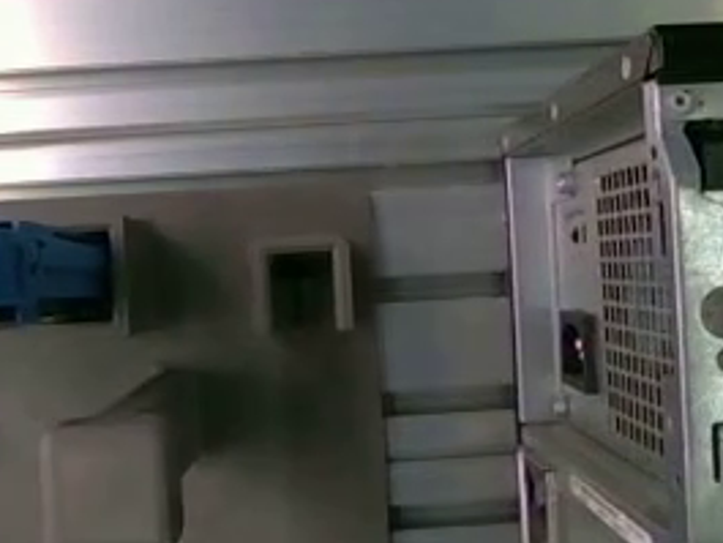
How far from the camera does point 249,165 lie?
379mm

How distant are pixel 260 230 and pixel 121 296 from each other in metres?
0.06

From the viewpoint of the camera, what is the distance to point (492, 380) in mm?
383

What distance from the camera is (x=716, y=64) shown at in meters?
0.21

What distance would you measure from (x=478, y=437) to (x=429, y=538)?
0.04 metres

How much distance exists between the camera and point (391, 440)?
381 mm

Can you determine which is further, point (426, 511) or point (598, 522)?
point (426, 511)

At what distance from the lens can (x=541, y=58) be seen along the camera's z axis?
1.261ft

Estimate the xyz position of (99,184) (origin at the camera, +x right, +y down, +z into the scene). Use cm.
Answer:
(-9.3, -3.1, 37.7)

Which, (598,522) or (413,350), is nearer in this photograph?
(598,522)

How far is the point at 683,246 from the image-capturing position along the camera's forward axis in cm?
21.0

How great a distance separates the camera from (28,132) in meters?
0.38

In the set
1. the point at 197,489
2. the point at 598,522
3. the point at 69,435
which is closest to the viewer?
the point at 69,435

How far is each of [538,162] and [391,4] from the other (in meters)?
0.08

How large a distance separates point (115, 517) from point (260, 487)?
144 millimetres

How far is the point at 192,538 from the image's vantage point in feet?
1.22

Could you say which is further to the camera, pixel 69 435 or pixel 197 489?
pixel 197 489

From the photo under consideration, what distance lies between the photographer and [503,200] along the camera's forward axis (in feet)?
1.26

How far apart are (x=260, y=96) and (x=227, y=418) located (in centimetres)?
11.3

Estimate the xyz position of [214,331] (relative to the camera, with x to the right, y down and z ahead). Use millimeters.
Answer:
(-51, 21, 373)

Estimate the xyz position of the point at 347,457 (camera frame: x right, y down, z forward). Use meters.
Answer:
(-0.005, 0.064, 0.376)

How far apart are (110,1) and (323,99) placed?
8.3 centimetres

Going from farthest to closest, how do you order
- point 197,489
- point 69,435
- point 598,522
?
point 197,489 → point 598,522 → point 69,435
